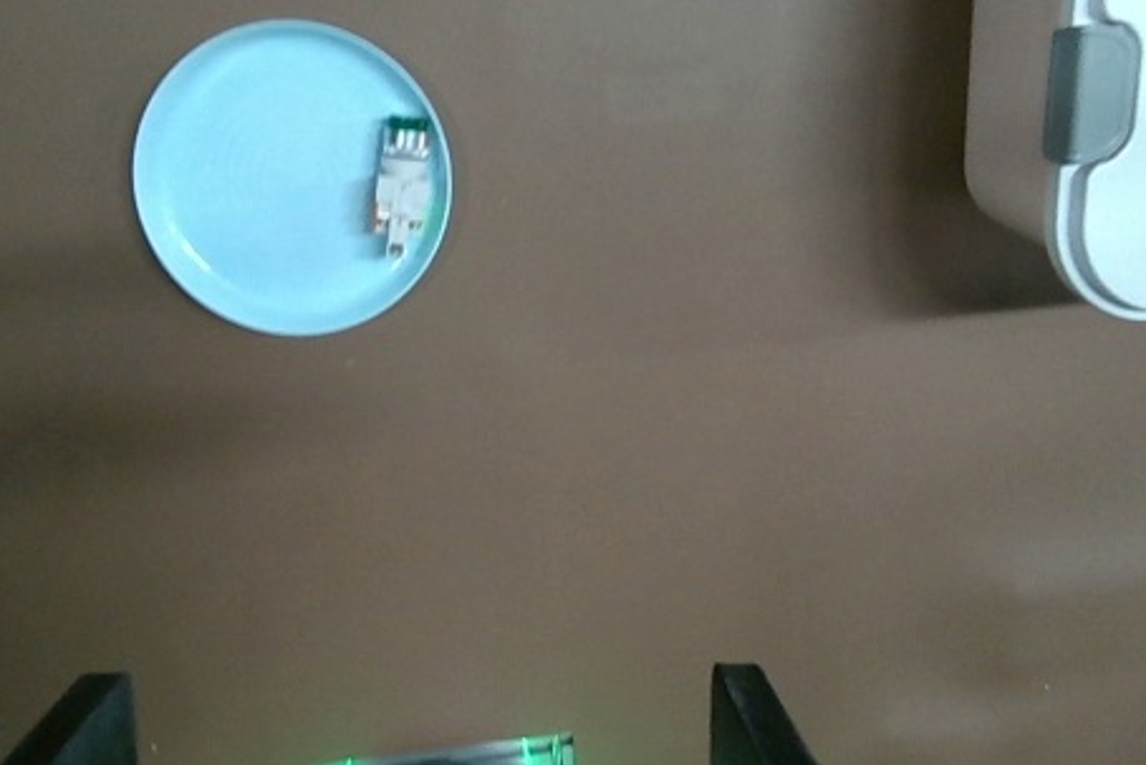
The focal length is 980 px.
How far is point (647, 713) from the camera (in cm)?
72.4
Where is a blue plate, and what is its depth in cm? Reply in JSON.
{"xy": [261, 127], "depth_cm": 57.6}
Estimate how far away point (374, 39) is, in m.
0.569
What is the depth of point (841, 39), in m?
0.590
